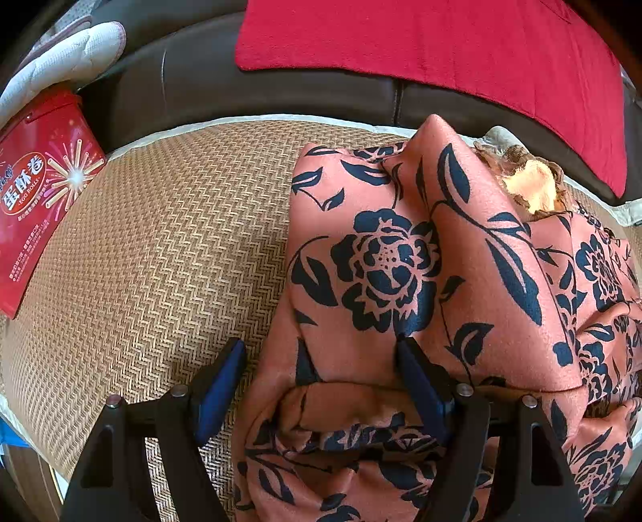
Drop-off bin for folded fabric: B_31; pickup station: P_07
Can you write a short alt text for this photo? Two black gripper jaws reach toward a crumpled piece of printed fabric on a seat, with a red packet and a red cloth nearby.
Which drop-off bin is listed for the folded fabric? The folded fabric should go in bin B_31.
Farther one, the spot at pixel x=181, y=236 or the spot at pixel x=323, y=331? spot at pixel x=181, y=236
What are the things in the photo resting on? They are on a dark, leather-like seat partly covered by a tan woven mat.
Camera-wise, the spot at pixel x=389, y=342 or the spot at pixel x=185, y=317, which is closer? spot at pixel x=389, y=342
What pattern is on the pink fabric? Dark blue flowers and leaves
